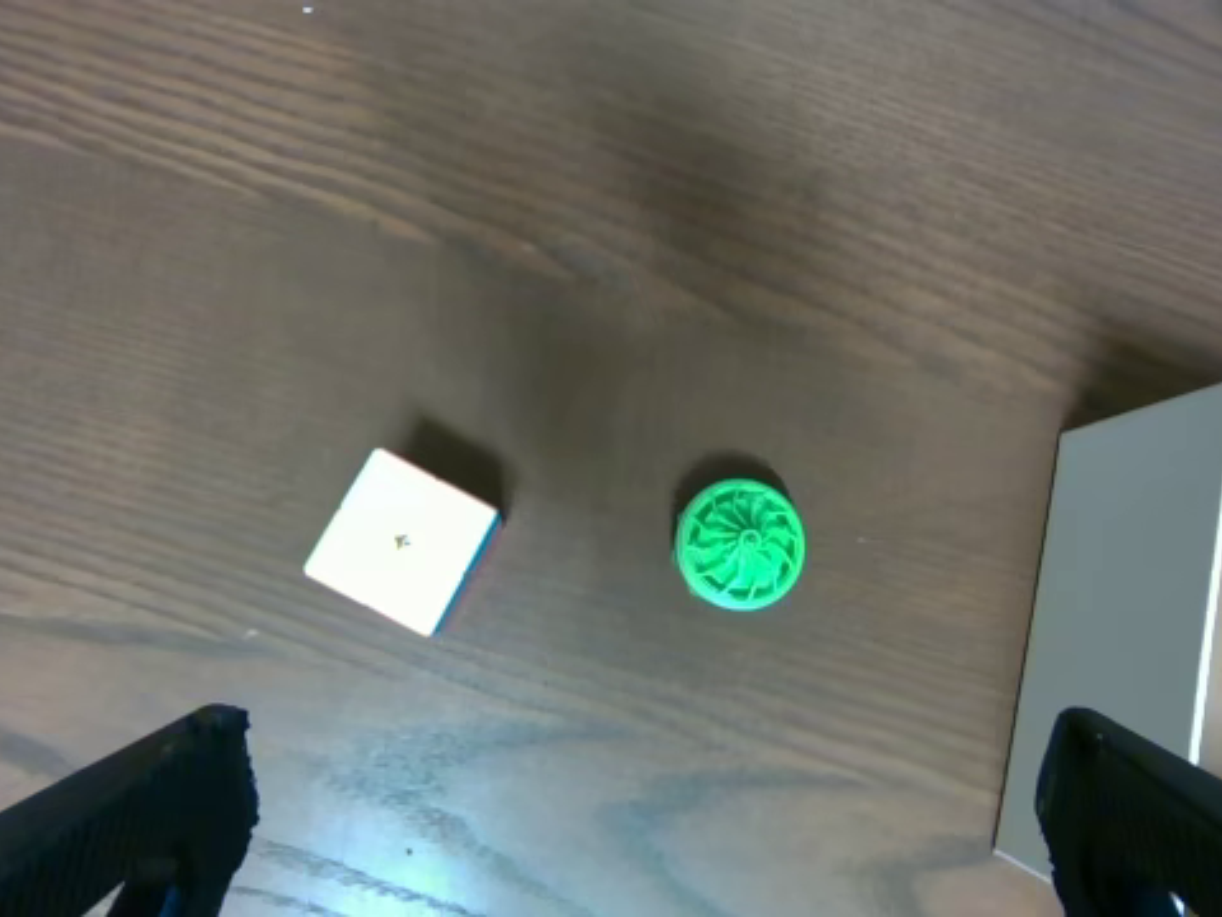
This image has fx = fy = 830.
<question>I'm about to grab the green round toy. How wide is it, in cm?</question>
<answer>5.2 centimeters</answer>
